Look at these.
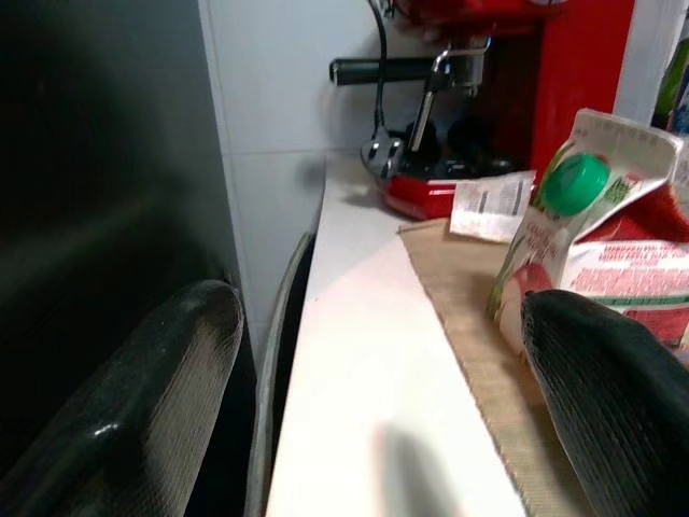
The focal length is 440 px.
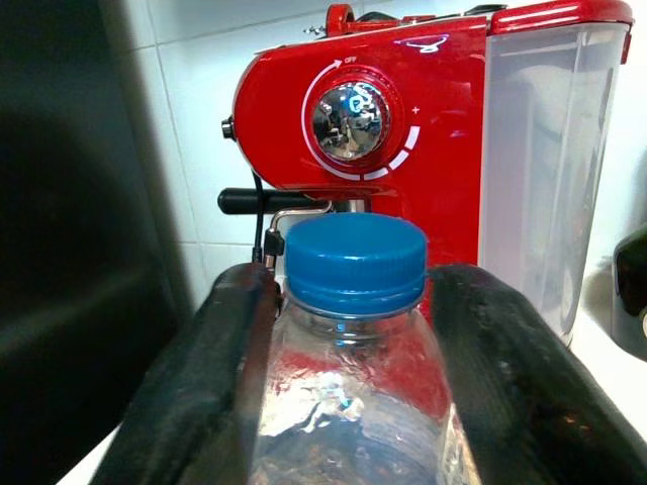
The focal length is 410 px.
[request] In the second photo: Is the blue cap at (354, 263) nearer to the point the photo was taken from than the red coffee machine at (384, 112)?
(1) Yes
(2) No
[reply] 1
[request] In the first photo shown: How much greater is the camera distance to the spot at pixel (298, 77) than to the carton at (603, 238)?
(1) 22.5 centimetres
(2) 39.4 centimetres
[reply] 2
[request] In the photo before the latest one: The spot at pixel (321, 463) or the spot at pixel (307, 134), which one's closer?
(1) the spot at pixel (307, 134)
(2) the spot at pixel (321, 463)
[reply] 2
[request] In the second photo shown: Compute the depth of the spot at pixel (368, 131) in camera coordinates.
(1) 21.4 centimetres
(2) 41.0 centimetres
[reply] 1
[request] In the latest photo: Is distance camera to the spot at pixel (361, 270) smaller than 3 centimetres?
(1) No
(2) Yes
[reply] 1
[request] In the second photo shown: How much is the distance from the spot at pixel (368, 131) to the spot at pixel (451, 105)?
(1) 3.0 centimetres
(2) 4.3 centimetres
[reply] 2
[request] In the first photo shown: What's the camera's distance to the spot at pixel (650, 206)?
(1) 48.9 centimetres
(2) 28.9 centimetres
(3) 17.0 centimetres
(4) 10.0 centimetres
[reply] 3
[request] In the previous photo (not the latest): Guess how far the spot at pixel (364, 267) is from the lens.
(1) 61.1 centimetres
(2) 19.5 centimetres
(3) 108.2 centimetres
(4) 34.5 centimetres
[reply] 4
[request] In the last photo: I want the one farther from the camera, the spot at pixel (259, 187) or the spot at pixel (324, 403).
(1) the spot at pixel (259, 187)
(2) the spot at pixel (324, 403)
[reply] 1
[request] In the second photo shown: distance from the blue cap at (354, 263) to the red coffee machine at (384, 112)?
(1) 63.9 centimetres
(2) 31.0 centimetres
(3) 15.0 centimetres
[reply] 3
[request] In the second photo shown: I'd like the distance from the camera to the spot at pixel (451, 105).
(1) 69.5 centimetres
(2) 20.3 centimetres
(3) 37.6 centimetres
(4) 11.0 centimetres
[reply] 2
